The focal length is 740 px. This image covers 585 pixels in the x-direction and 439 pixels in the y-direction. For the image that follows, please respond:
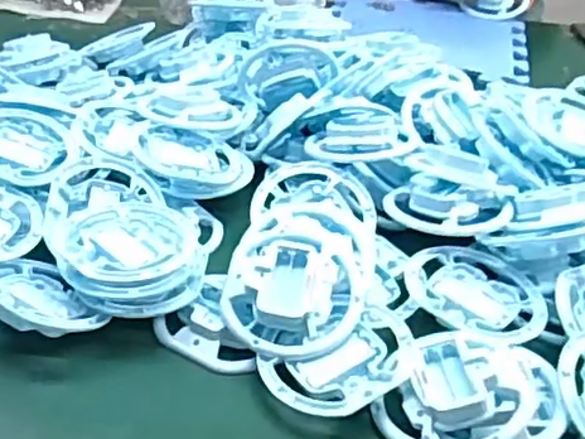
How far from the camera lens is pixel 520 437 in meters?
0.487

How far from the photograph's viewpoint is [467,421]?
1.594 ft

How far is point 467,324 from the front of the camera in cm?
58.0

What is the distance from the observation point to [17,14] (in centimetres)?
107.5

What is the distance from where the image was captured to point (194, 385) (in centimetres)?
51.6

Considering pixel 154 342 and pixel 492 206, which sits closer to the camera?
pixel 154 342

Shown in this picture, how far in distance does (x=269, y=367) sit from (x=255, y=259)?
8.2cm

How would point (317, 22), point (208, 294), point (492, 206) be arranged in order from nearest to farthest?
point (208, 294), point (492, 206), point (317, 22)

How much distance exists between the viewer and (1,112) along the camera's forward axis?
68.8 centimetres

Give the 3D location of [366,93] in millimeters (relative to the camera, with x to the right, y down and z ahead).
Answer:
(74, -128, 773)

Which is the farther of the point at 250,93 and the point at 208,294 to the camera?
the point at 250,93

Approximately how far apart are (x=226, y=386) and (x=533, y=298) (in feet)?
0.854

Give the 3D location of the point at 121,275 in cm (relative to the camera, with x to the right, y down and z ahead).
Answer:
(-12.3, 4.0, 52.2)

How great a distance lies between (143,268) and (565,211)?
0.349 meters

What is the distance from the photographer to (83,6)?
43.34 inches

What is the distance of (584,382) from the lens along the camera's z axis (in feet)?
1.784

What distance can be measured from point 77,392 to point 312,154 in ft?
1.080

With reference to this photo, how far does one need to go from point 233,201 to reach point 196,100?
123 millimetres

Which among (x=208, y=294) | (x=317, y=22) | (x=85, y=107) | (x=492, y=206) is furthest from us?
(x=317, y=22)

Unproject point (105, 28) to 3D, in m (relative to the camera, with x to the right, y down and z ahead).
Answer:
(-0.278, -0.284, 1.077)

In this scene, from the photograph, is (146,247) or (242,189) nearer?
(146,247)

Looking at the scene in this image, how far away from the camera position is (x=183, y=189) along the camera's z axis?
2.210 feet

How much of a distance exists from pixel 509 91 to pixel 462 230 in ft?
0.722
